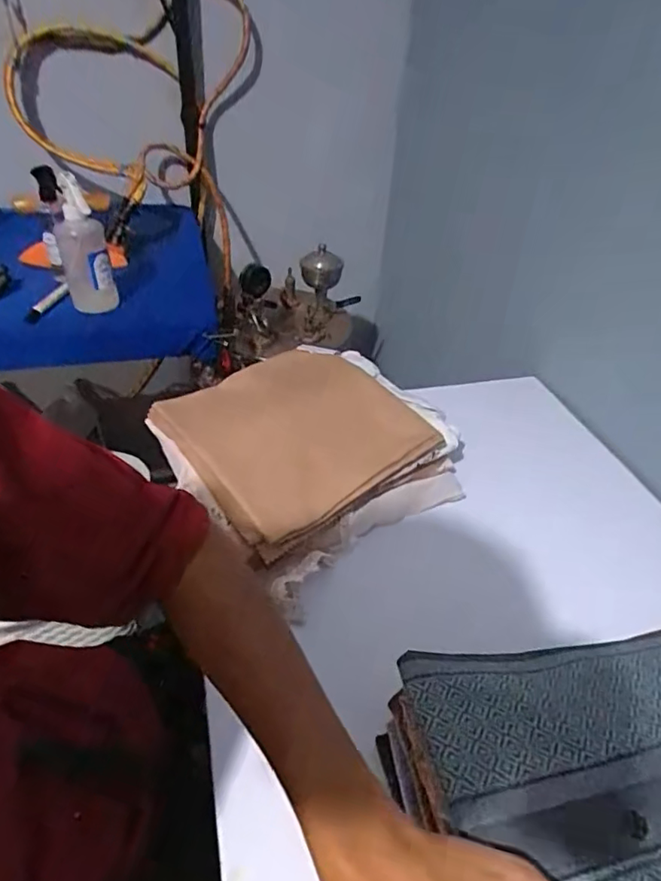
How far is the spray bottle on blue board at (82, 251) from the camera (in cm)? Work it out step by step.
Endpoints: (64, 172), (99, 314)
Real size: about 22.9 cm
Size in pixels = sqrt((99 - 64)^2 + (314 - 172)^2) = 146 px
Focal length: about 550 px
Depth = focal length * real size / size in pixels = 550 * 22.9 / 146 = 86.3 cm
